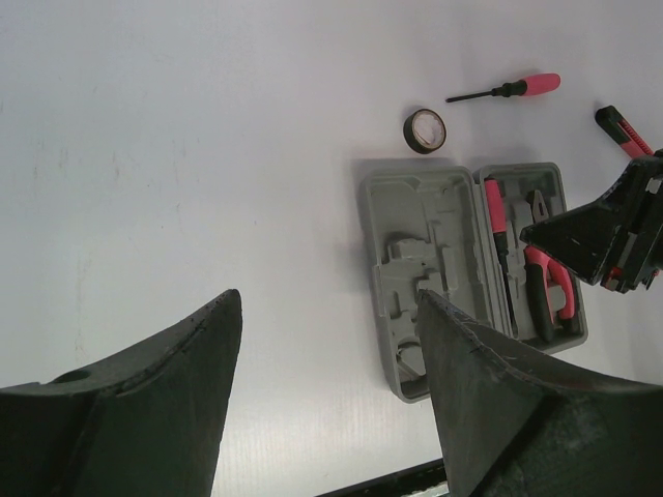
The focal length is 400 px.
Q: If the gripper pulled the red-handled pliers seen at <540, 264> sideways toward itself, which way would the red-handled pliers seen at <540, 264> slide, right or left, from the camera's view? Answer in JSON.
A: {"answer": "left"}
Q: To push the red-handled pliers seen at <540, 264> toward the gripper, which side of it should your hand go on, left or right, as seen from the camera? Answer in JSON.
A: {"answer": "right"}
